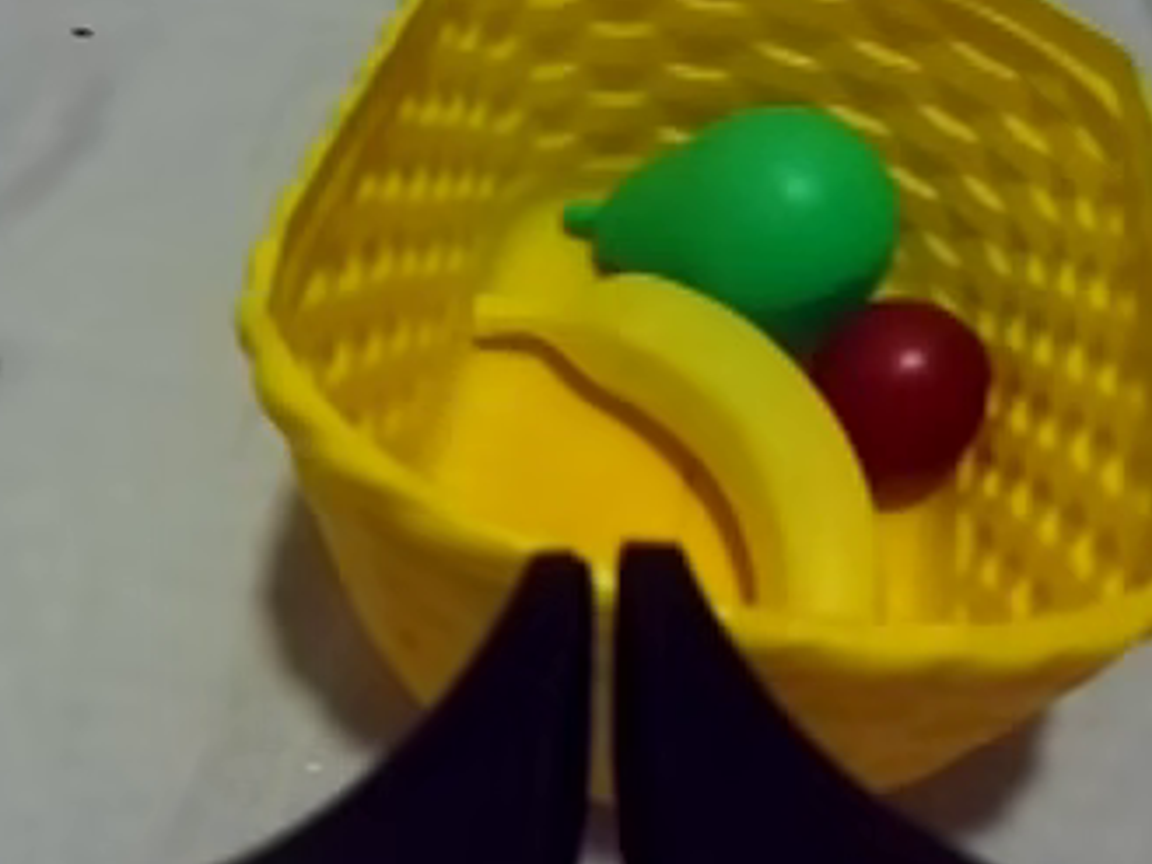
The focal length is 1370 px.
Prompt: What sign is the small red fruit at 901,362's horizontal offset from centre if leftward counts as positive, positive or negative?
Response: Negative.

Prompt: If this photo were rotated 90 degrees counterclockwise, would the small red fruit at 901,362 be above or below the banana?
Response: Above.

